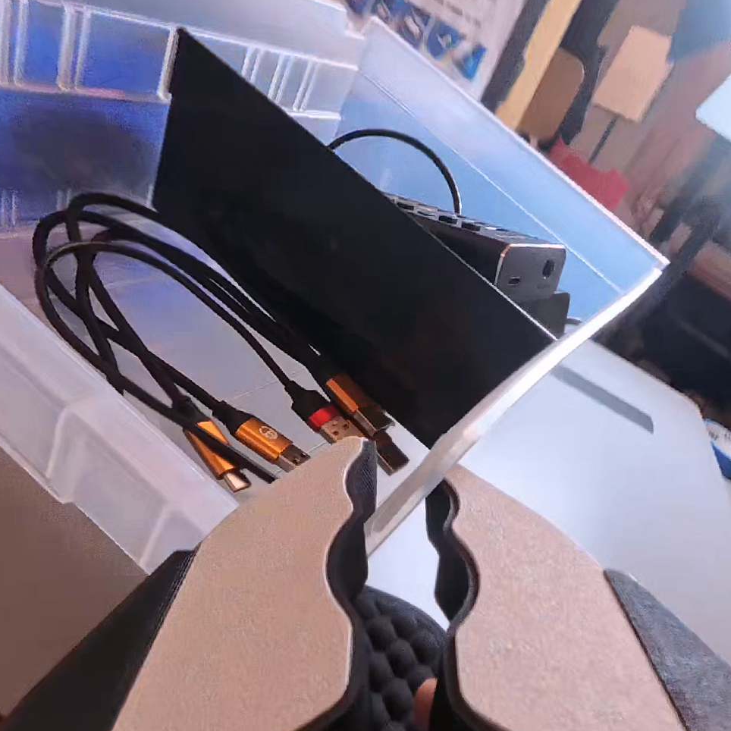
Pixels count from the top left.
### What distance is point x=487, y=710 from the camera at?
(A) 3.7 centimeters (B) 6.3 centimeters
B

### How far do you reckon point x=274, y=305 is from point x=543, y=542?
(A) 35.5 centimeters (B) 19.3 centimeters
B

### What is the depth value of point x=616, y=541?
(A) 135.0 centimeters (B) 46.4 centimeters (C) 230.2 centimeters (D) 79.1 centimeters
B

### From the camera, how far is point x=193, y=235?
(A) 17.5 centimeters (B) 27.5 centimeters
B

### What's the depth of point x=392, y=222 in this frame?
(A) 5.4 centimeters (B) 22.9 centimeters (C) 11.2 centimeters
B

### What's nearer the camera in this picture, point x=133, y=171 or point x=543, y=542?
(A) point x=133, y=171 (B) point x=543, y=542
B

